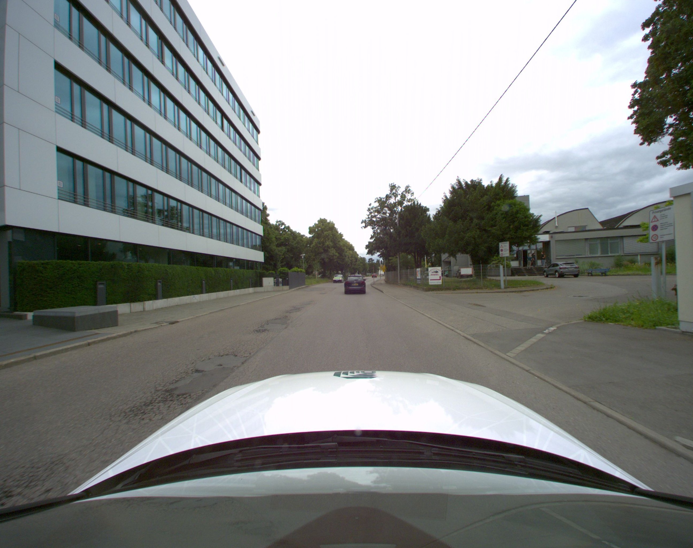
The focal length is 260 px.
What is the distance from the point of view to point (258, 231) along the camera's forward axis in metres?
33.7

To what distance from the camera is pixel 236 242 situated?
2778 centimetres

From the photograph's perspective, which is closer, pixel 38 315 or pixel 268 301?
pixel 38 315

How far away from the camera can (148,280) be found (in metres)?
12.6

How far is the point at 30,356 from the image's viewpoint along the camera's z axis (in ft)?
16.9

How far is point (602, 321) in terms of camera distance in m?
6.64

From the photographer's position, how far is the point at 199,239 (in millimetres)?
20676

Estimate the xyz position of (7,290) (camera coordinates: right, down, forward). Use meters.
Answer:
(-13.24, 0.70, 10.00)

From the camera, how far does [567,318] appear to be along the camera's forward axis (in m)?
7.55

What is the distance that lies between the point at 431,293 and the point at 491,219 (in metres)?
7.09

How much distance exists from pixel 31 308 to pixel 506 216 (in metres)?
24.9

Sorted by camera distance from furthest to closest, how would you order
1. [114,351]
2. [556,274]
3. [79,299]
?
[556,274]
[79,299]
[114,351]

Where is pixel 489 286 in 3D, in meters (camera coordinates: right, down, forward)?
(9.22, 0.94, 17.25)

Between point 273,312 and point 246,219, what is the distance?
2202 cm

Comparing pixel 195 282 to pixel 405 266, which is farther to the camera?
pixel 405 266

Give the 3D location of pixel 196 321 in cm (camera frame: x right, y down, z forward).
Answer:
(-577, 179, 964)

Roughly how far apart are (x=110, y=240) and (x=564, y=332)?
731 inches

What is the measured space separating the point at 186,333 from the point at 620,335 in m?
10.4

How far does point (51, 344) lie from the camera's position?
6.05 m

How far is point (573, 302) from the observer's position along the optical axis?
10616 millimetres

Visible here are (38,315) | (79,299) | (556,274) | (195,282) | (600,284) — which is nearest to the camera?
(38,315)

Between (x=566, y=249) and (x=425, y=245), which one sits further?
(x=566, y=249)

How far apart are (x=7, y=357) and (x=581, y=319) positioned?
13.2 meters
